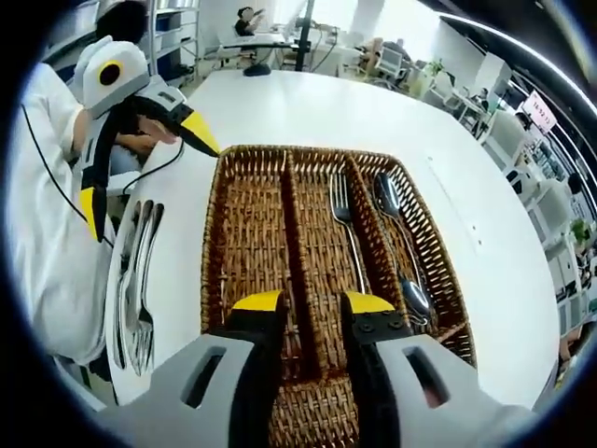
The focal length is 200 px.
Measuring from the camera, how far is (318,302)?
6.72 inches

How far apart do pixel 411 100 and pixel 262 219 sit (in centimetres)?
87.0

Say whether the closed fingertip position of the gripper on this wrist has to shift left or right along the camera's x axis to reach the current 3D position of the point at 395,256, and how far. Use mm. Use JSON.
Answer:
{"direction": "right", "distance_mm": 90}

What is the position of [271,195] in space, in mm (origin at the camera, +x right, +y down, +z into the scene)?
(-45, -18, 236)

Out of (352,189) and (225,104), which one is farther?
(225,104)

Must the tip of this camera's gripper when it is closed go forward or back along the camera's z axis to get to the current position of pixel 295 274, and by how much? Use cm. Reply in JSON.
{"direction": "forward", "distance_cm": 5.2}

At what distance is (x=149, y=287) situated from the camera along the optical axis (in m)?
0.14

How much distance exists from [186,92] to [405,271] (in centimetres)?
259.5

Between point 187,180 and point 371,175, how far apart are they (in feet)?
0.86

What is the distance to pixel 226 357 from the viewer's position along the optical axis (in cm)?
5.0

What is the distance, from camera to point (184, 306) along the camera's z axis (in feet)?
0.48

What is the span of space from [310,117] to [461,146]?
585mm

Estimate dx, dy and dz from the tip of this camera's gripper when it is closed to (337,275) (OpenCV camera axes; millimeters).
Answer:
(17, 11, 64)

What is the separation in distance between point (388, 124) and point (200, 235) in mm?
485

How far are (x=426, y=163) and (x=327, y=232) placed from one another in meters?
0.32

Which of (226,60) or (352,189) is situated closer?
(352,189)

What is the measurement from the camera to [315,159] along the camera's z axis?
248 millimetres

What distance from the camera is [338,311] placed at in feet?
0.56

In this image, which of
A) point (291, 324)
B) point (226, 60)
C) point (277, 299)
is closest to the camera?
point (277, 299)

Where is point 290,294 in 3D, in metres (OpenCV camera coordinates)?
(-0.017, 0.078, 0.172)

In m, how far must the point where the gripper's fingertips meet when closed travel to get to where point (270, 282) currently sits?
0.07

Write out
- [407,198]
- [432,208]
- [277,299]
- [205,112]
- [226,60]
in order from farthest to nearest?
[226,60]
[205,112]
[432,208]
[407,198]
[277,299]

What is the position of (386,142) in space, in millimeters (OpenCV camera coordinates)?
(167, -148, 389)

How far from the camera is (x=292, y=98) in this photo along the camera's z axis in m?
0.44

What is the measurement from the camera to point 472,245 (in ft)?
0.88

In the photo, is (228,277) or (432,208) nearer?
(228,277)

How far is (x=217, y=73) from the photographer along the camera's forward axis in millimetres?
528
